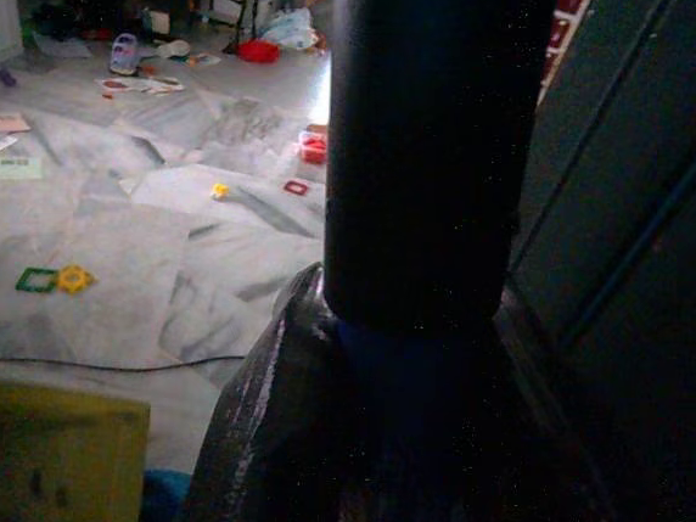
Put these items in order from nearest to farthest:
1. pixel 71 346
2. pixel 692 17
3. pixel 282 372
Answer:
pixel 282 372 → pixel 692 17 → pixel 71 346

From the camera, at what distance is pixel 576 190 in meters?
0.346

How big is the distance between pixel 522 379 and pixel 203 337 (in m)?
1.150

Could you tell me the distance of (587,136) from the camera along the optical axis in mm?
323

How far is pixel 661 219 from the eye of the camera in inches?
13.11

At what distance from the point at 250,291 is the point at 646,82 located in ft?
3.640

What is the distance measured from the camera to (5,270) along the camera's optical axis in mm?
1154

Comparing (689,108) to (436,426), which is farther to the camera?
(689,108)

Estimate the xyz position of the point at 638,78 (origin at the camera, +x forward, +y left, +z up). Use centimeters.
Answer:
(29.5, -17.2, 10.8)

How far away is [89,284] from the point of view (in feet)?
3.897

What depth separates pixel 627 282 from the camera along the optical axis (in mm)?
364

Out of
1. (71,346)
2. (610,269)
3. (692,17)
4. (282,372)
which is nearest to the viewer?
(282,372)

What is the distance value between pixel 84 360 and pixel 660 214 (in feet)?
3.415

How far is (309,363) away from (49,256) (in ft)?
4.513

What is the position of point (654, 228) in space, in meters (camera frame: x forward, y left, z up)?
(0.339, -0.208, 0.022)

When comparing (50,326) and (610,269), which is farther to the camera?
(50,326)

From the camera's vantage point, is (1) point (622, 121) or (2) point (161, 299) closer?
(1) point (622, 121)

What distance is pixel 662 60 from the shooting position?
0.286 m

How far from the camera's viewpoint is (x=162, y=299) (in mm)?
1202

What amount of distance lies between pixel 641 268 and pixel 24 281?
1241 millimetres

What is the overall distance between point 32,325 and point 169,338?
281mm

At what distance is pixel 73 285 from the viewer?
3.843ft

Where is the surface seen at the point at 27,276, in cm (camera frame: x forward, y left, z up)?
(115.8, 75.3, -3.7)
